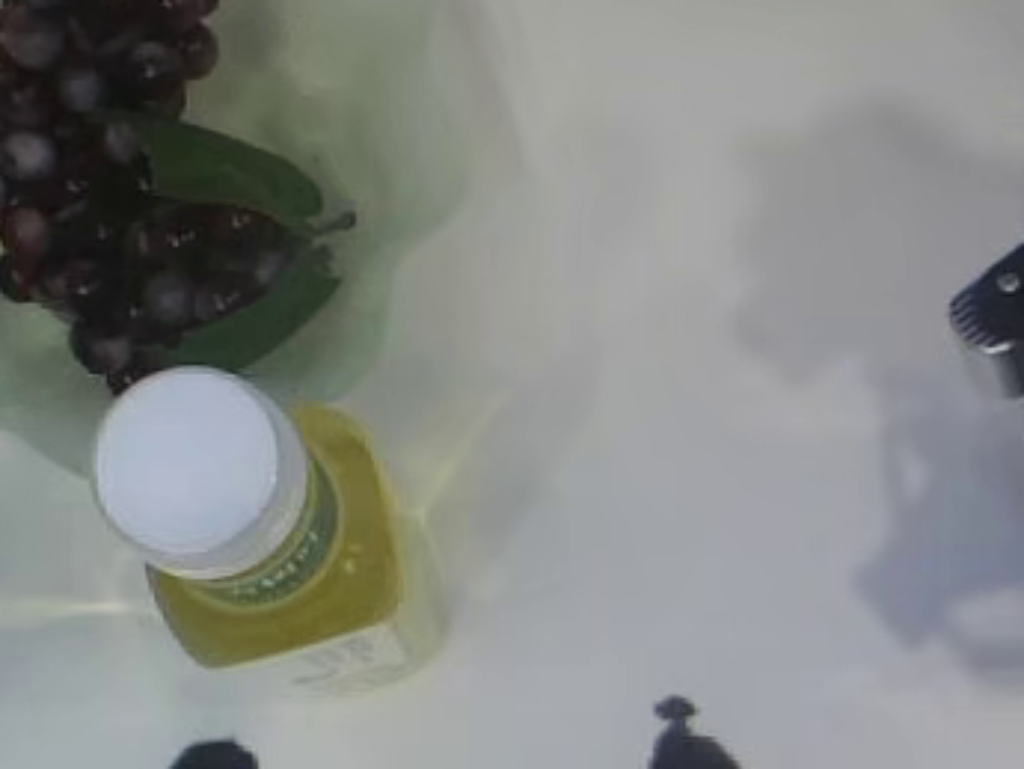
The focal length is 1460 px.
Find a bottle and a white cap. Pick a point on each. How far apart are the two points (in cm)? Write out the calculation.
Bottle: pixel (259, 521), depth ≈ 28.4 cm
White cap: pixel (200, 464), depth ≈ 28.4 cm
Difference across the image ≈ 1.6 cm
Depth difference = 28.4 − 28.4 = 0.0 cm
Straight-line distance = √(difference across the image² + depth difference²) = √(1.6² + 0.0²) = 1.6 cm
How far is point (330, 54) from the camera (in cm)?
50.7
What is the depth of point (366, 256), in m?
0.470
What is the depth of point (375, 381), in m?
0.499
